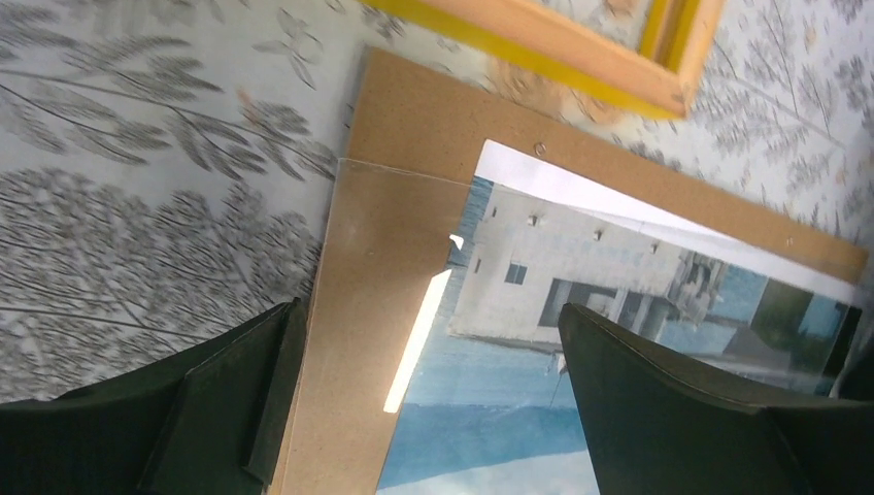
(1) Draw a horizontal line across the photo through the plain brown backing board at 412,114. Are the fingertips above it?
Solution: No.
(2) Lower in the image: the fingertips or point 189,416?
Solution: Point 189,416.
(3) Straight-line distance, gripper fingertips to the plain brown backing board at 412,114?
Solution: 0.067 metres.
